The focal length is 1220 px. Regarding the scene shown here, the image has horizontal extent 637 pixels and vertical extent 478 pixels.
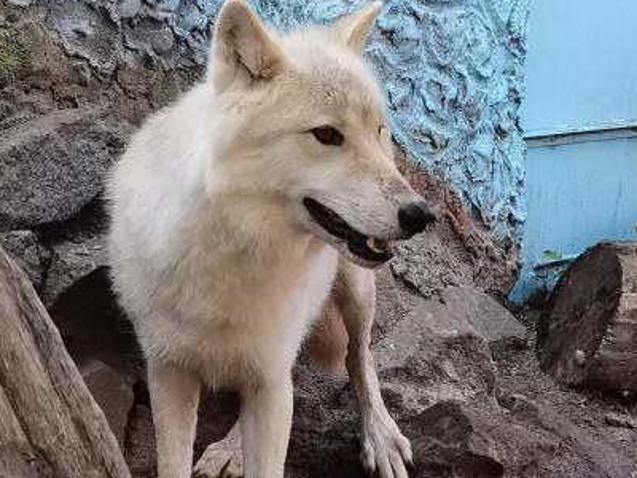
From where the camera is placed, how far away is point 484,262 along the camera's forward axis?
590 cm

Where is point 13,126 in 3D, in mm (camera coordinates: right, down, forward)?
(-1088, -400, 4348)

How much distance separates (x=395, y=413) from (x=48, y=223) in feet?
4.57

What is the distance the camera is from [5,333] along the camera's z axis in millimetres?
2354

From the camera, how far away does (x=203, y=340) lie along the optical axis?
3.37 m

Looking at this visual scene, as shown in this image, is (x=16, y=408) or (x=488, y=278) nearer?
(x=16, y=408)

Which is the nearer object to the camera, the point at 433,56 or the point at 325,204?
the point at 325,204

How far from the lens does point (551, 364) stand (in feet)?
18.3

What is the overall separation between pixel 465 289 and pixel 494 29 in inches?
50.1

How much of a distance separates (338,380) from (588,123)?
2.77m

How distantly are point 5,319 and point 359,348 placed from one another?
1.92 m

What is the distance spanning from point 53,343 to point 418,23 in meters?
3.43

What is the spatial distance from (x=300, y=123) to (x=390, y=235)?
372 mm

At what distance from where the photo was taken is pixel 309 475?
4.05 meters

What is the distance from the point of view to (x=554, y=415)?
4771 millimetres

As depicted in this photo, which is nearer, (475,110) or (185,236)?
(185,236)

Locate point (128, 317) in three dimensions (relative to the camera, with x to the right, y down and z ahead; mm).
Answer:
(-585, 242, 3748)

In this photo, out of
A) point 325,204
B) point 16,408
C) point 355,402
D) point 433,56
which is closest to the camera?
point 16,408

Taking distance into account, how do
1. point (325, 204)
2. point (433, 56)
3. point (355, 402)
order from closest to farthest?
point (325, 204)
point (355, 402)
point (433, 56)

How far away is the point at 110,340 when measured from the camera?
4.20 metres

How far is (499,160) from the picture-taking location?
600 cm

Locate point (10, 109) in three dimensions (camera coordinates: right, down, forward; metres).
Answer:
(-1.11, -0.47, 4.39)

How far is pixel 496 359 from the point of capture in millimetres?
5619
